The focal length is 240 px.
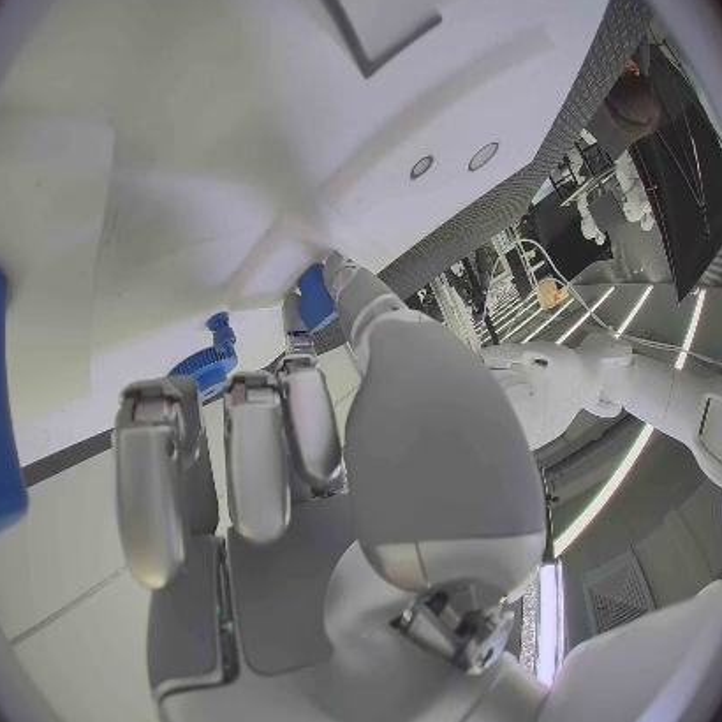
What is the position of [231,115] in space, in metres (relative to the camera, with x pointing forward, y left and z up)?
(0.039, 0.030, 0.047)

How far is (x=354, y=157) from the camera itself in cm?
7.6

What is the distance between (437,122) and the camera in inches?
2.88

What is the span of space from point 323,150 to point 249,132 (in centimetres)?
2.7

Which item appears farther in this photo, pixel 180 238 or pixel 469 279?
pixel 469 279

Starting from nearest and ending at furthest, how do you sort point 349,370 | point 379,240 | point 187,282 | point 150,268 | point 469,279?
point 150,268
point 187,282
point 379,240
point 469,279
point 349,370

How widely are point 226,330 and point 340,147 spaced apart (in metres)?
0.104

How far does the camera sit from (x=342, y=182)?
3.36 inches

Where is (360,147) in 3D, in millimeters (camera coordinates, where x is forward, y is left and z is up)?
(72, 0, 62)

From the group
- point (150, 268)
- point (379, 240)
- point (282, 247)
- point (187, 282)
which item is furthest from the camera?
point (379, 240)

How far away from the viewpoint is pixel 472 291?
694mm

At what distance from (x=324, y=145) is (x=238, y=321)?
118 mm

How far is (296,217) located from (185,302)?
0.203 feet

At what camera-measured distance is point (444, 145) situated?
0.088 meters

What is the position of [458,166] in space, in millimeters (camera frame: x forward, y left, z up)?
(111, -56, 88)

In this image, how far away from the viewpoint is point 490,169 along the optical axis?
133 millimetres

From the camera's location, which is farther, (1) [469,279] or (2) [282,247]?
(1) [469,279]

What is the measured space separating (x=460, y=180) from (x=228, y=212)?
137mm

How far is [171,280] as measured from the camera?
2.91 inches

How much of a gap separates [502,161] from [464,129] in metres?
0.077

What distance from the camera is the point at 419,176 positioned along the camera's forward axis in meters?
0.106

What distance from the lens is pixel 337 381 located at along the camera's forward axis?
4.375 feet

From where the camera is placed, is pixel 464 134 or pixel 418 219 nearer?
pixel 464 134
